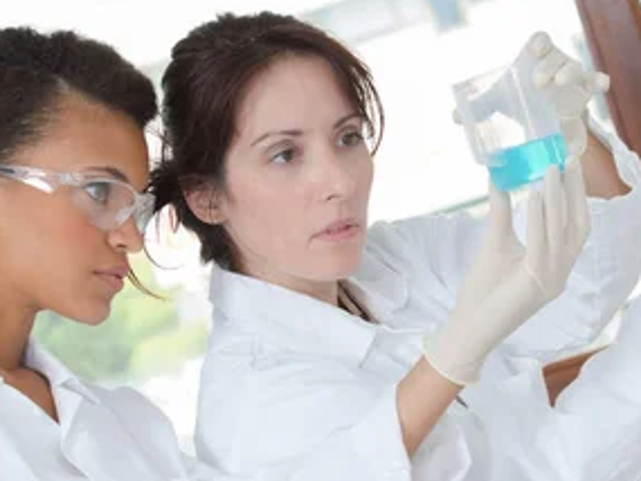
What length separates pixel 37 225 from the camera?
1716 mm

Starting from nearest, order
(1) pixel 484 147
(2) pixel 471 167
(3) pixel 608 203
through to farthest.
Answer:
(1) pixel 484 147 < (3) pixel 608 203 < (2) pixel 471 167

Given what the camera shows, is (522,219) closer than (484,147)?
No

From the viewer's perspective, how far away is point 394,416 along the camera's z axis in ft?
5.20

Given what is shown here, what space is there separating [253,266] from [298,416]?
276mm

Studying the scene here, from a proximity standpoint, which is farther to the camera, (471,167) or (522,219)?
(471,167)

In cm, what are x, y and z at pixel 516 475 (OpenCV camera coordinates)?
(20, 24, 168)

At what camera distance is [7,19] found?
3.51 meters

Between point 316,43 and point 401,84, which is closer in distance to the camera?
point 316,43

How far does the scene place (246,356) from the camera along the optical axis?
1856 millimetres

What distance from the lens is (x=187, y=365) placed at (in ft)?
11.4

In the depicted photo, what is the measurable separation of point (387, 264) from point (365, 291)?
71 millimetres

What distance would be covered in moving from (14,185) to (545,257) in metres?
0.56

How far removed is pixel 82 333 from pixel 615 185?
169 centimetres

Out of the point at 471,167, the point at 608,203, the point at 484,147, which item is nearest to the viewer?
the point at 484,147

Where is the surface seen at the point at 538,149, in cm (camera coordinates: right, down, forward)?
(22, -9, 165)

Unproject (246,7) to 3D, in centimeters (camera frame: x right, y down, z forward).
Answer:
(-15, -48, 342)

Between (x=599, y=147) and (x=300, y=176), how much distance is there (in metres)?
0.44

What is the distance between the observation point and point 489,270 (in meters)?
1.62

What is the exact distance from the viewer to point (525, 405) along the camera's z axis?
180cm

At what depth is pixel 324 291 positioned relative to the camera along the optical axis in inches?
77.3

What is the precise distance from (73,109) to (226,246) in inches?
11.6

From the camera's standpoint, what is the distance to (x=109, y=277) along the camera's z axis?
69.0 inches
